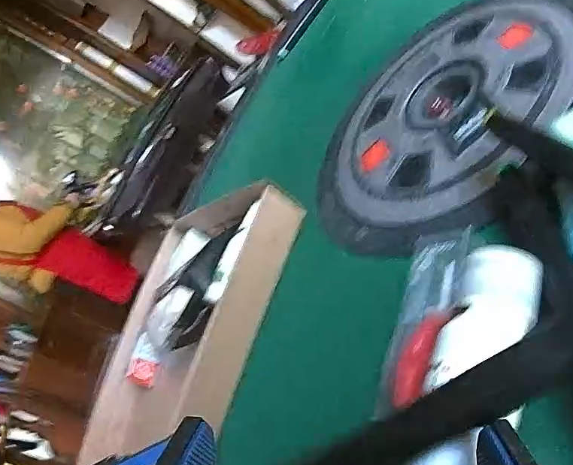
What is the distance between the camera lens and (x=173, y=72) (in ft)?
11.11

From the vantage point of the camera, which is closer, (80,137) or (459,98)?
(459,98)

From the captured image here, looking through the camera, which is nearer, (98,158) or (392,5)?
(392,5)

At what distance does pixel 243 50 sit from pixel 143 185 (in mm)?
1506

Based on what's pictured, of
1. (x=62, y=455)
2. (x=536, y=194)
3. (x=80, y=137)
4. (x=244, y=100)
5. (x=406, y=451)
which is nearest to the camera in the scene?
(x=406, y=451)

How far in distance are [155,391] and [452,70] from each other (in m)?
0.35

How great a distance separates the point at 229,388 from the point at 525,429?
8.09 inches

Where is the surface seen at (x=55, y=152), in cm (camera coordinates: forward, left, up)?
(300.6, 166.3, 61.7)

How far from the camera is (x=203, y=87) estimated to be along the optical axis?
1955 mm

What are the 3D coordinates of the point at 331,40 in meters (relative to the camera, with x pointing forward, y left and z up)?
(0.524, -0.048, 0.233)

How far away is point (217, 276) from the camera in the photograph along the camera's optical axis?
12.40 inches

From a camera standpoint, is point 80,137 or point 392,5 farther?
point 80,137

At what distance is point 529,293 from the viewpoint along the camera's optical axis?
13.5 centimetres

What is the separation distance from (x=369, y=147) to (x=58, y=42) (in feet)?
11.74

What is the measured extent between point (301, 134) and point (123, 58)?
3395 millimetres

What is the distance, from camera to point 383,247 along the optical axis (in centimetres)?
24.2

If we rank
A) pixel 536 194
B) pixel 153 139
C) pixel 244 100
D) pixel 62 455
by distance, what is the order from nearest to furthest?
pixel 536 194
pixel 244 100
pixel 153 139
pixel 62 455

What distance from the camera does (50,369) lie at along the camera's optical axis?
2.63 m

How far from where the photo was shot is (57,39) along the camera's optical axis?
3.04 m

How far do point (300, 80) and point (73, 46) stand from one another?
3327 millimetres

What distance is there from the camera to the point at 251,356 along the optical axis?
0.30 metres

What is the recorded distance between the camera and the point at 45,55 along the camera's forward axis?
298.1 cm

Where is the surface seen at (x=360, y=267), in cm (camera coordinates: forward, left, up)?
(25.1, -4.0, -1.9)
